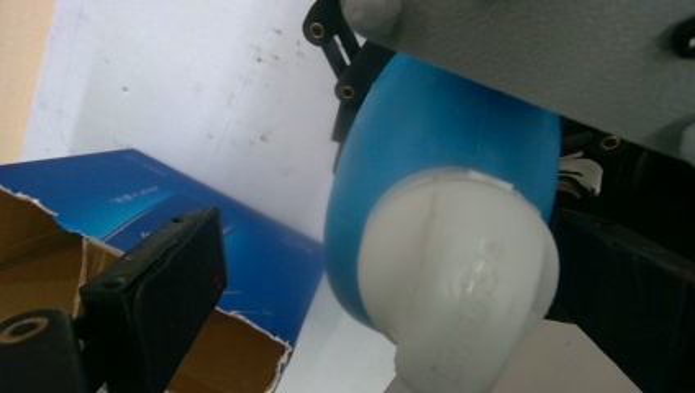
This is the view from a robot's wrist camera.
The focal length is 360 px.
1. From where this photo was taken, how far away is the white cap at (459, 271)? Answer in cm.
4.2 cm.
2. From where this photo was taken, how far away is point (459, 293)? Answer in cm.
4.1 cm.
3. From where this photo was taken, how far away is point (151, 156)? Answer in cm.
38.4 cm.
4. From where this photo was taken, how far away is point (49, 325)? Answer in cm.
6.8 cm.
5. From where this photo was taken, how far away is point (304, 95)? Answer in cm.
35.0 cm.
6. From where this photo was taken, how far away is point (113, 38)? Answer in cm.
35.6 cm.
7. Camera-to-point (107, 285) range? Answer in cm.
7.1 cm.
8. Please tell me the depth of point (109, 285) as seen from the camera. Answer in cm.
7.1 cm.
